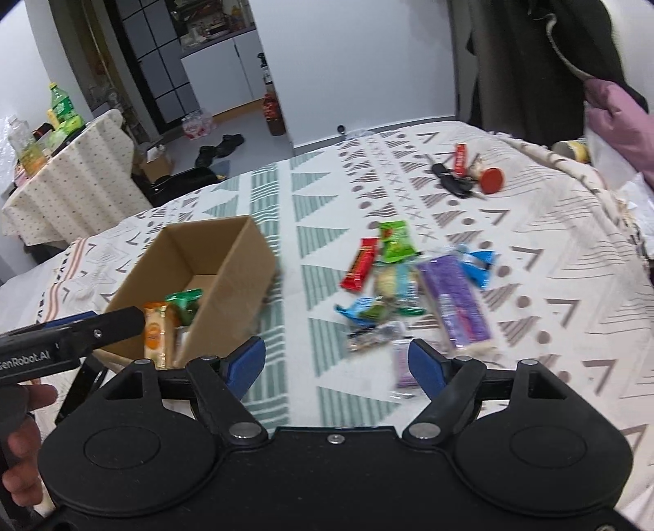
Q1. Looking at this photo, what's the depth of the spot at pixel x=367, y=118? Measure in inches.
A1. I'd say 58.2 inches.

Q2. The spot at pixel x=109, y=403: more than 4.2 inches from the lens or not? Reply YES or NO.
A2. NO.

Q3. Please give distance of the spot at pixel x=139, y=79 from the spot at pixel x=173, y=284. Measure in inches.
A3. It's about 131.7 inches.

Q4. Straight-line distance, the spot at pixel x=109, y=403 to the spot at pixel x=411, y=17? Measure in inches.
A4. About 65.6 inches apart.

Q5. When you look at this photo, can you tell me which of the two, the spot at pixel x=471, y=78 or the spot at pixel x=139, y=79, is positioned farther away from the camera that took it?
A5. The spot at pixel x=139, y=79 is the more distant one.

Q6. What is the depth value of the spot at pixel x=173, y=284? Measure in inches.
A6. That's 15.6 inches.

